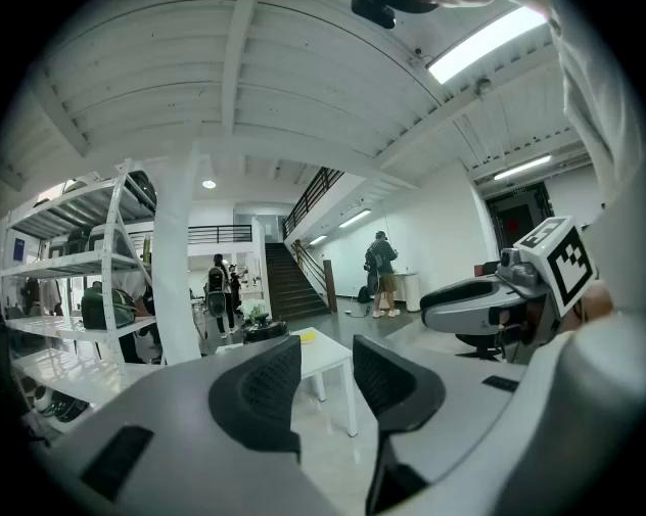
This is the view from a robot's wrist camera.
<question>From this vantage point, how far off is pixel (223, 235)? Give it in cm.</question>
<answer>I'd estimate 637.9 centimeters.</answer>
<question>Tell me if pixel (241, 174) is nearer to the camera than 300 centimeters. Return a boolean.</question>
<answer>False</answer>
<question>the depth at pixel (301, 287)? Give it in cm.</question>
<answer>It's 436.9 centimeters away.</answer>
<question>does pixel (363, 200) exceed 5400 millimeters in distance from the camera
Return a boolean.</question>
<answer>False</answer>
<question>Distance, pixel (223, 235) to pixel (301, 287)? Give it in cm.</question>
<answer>I get 481.5 centimeters.</answer>
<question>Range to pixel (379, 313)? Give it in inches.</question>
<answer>I'd say 111.5 inches.</answer>
